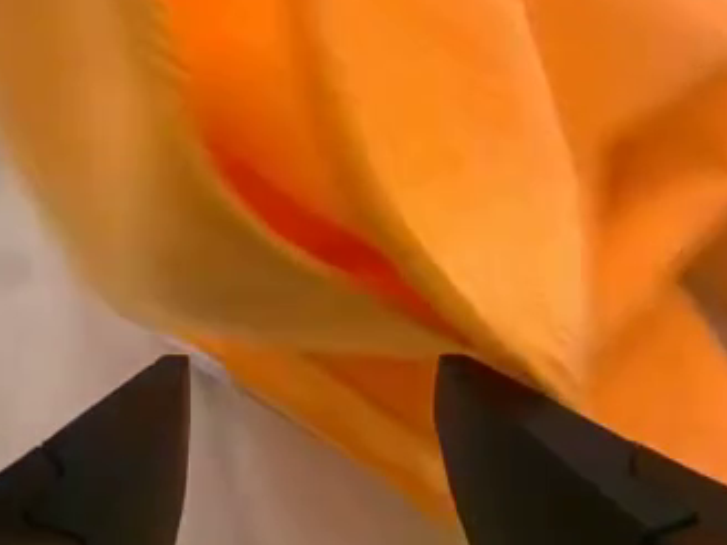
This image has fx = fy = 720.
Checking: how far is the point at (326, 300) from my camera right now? 0.099 m
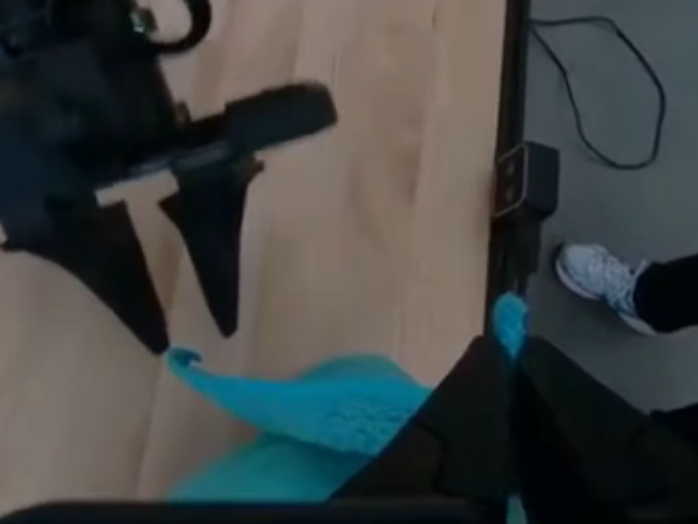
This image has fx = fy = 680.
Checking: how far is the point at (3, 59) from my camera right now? 0.238 m
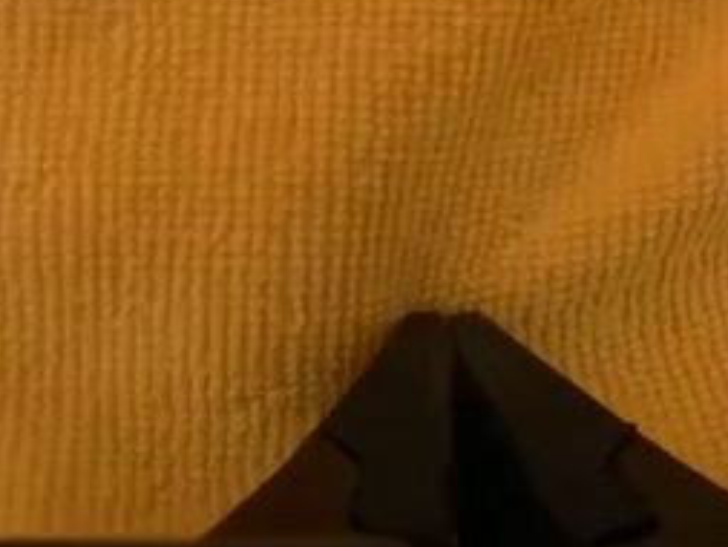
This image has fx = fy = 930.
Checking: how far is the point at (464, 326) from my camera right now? 0.099 m
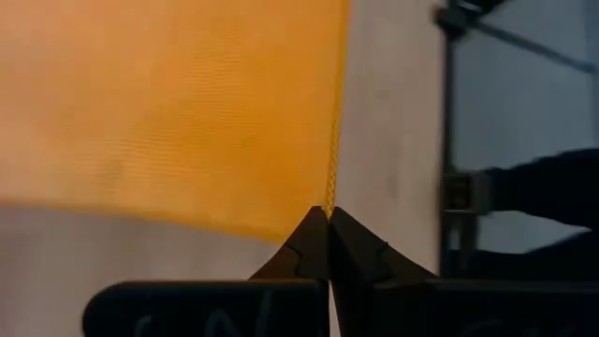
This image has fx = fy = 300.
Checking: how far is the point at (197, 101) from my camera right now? 0.256 m
